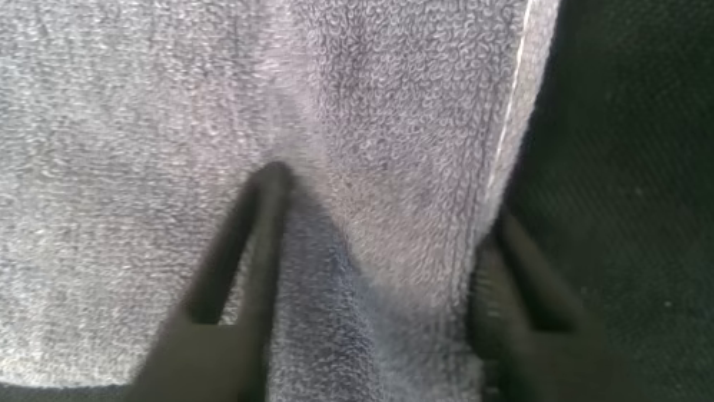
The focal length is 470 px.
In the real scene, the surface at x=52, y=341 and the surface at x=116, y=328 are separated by 0.9 inches, point to point.
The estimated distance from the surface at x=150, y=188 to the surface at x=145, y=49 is 1.5 inches.
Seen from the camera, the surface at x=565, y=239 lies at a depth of 5.1 inches.
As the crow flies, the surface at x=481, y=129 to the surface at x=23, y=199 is 5.1 inches.
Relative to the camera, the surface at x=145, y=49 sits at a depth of 4.8 inches.
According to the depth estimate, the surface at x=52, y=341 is 5.5 inches from the camera.
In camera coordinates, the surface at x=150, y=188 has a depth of 5.1 inches.
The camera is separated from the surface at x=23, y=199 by 5.0 inches.
